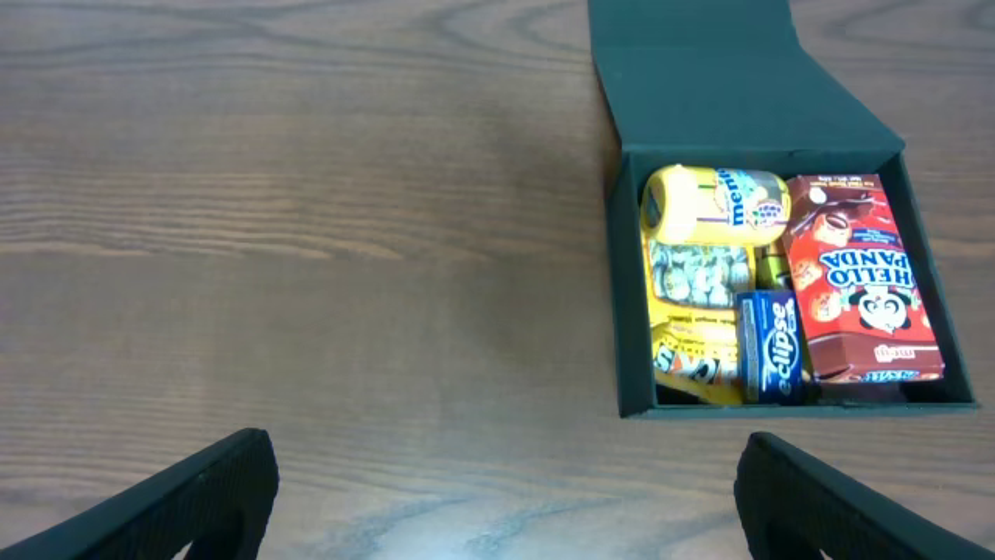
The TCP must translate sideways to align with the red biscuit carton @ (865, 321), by 9 inches right.
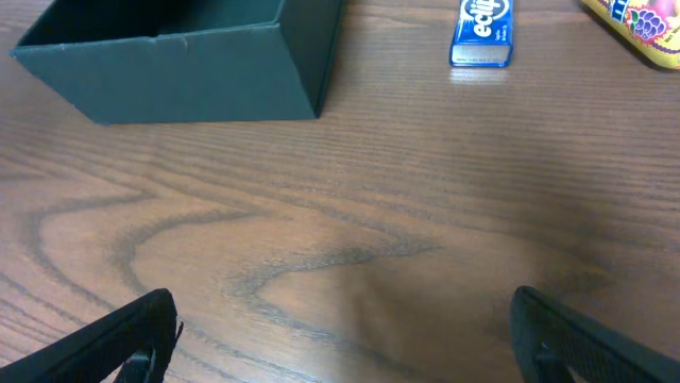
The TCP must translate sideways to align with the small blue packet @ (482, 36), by 4 inches right.
